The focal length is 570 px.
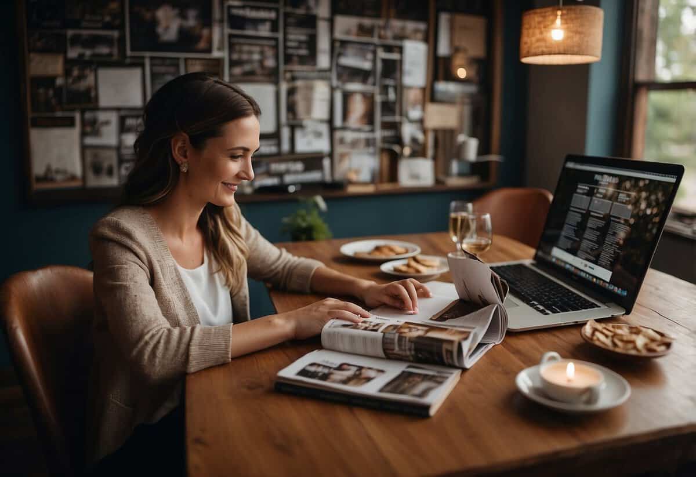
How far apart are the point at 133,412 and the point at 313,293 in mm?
536

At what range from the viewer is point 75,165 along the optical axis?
2.91 meters

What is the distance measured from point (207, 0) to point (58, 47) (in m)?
0.77

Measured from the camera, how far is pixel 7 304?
1214 millimetres

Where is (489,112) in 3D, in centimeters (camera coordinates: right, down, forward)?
(90, -80, 359)

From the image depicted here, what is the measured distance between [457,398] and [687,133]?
242 cm

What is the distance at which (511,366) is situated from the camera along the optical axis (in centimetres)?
104

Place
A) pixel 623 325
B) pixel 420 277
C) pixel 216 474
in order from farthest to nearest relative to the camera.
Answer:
pixel 420 277 → pixel 623 325 → pixel 216 474

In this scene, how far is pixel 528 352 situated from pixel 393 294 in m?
0.34

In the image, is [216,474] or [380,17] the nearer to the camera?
[216,474]

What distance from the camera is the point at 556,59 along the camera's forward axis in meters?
1.99

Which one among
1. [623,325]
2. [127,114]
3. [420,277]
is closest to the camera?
[623,325]

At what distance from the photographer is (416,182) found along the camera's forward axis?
3.49m

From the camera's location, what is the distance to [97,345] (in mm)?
1350

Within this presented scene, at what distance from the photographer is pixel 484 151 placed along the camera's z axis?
3.63 meters

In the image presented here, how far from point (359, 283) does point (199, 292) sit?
1.37ft

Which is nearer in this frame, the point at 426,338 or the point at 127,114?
the point at 426,338

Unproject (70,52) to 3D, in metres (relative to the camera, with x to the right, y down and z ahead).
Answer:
(-1.37, -0.92, 2.80)

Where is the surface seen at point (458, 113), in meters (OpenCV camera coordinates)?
(0.69, -0.77, 3.52)

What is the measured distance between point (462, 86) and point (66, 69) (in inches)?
87.3

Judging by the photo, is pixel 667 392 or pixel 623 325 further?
pixel 623 325

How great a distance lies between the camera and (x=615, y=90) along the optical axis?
3047 millimetres

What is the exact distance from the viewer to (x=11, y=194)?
2.82 m
